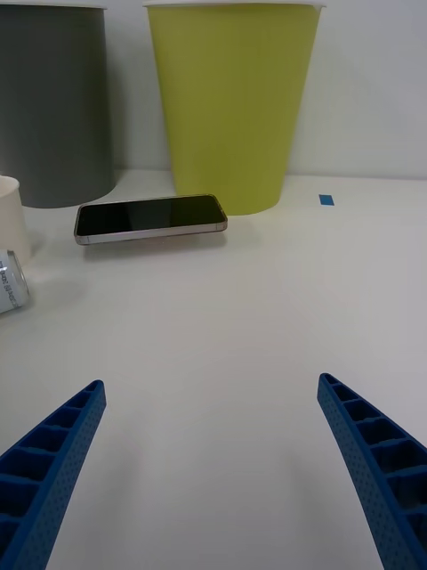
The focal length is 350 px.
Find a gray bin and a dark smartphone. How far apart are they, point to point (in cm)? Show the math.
Gray bin: pixel (53, 107), depth ≈ 41.4 cm
Dark smartphone: pixel (149, 218), depth ≈ 38.2 cm
Offset across the image ≈ 18.6 cm
Depth offset = 41.4 - 38.2 = 3.2 cm
Distance = √(offset across the image² + depth offset²) = √(18.6² + 3.2²) = 18.9 cm
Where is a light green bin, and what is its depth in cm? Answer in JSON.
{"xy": [233, 97], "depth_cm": 37.6}
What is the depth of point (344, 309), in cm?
31.9
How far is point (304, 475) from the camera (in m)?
0.202
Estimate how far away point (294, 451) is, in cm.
21.3
